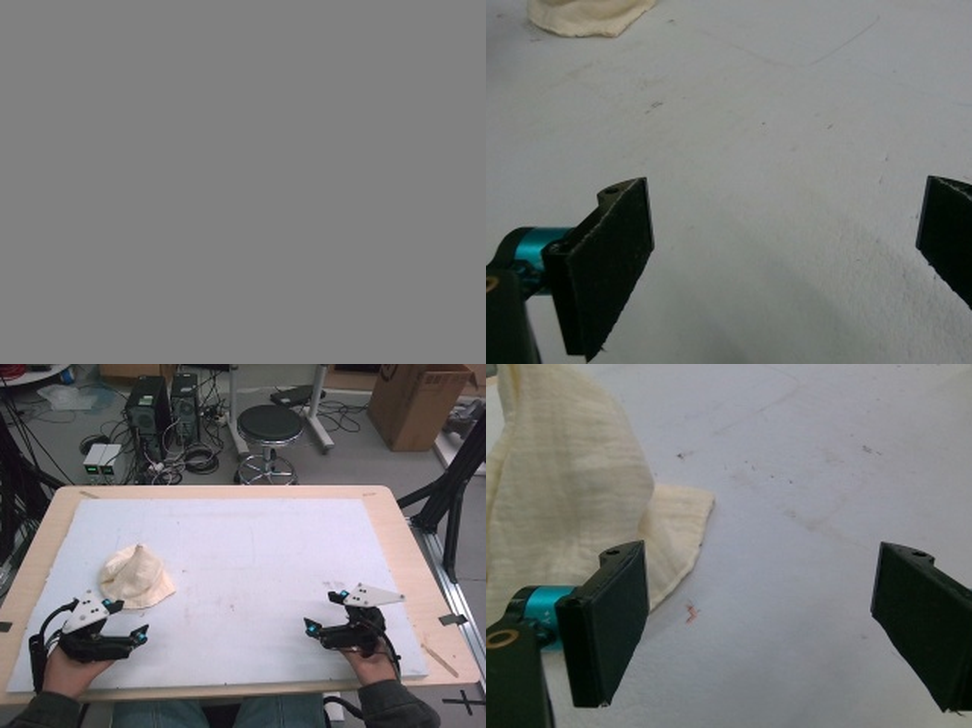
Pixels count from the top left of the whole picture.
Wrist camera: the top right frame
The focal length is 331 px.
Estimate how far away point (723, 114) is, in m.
0.233
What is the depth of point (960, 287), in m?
0.083
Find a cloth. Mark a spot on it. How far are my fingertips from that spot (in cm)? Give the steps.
Where the fingertips would meet: at (776, 200), depth ≈ 11.2 cm
Cloth: at (588, 15), depth ≈ 32.7 cm
Ahead = object depth - fingertip depth = 32.7 - 11.2 = 21.5 cm
Right of the fingertips ≈ -17.0 cm
Down from the fingertips ≈ -17.2 cm
Distance = √(ahead² + right² + down²) = √(21.5² + (-17.0)² + (-17.2)²) = 32.4 cm
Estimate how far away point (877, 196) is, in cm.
17.9
